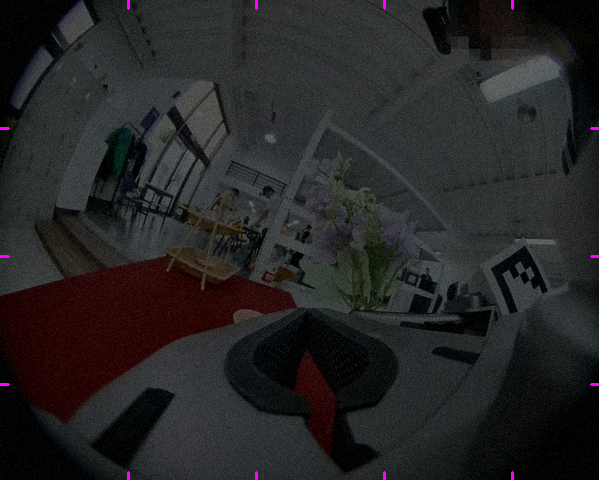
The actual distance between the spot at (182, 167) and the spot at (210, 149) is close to 1.59 metres.
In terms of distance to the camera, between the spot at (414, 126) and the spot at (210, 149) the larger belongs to the spot at (210, 149).
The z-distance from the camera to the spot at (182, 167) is 3.40 metres.
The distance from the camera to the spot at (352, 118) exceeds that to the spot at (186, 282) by 1.06 metres.
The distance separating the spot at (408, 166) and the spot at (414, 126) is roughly 0.61 metres.
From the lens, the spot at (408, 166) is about 1.70 metres away.
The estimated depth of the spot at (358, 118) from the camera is 1.42 metres.
